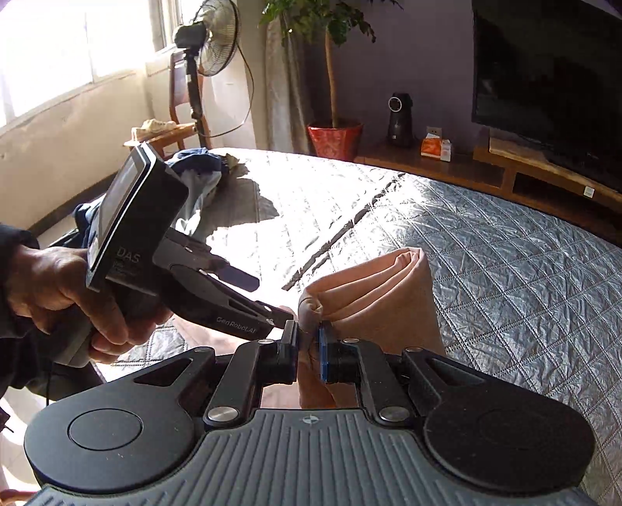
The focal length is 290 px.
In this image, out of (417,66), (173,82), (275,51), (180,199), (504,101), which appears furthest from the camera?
(173,82)

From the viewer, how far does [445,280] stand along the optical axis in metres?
0.352

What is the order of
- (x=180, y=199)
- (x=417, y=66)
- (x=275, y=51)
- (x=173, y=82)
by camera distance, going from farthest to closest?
(x=173, y=82), (x=275, y=51), (x=417, y=66), (x=180, y=199)

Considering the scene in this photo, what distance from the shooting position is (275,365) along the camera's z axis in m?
0.092

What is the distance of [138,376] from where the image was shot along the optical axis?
0.065 meters

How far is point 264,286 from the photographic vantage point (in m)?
0.374

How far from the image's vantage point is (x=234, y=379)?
70mm

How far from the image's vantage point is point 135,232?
14.4 centimetres

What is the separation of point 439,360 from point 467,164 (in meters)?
1.176

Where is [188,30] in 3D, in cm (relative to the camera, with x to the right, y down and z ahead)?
(-53.8, -102.6, 90.6)

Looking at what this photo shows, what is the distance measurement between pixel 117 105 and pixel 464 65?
2.559m

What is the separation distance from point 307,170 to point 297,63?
2.884ft

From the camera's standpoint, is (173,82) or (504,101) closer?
(504,101)

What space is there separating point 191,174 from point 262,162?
25.6 centimetres

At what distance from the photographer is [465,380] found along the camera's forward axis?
6.7cm

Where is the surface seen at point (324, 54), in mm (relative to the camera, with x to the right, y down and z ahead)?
(73, -991, 1143)

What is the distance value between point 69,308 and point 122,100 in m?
2.652

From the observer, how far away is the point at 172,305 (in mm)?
172

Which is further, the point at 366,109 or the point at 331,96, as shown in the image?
the point at 366,109

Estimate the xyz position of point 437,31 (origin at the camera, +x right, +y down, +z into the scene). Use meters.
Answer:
(0.532, -0.950, 0.836)

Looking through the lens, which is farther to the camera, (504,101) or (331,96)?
(331,96)

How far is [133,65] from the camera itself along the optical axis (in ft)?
5.821

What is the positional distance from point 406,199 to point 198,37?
1198mm
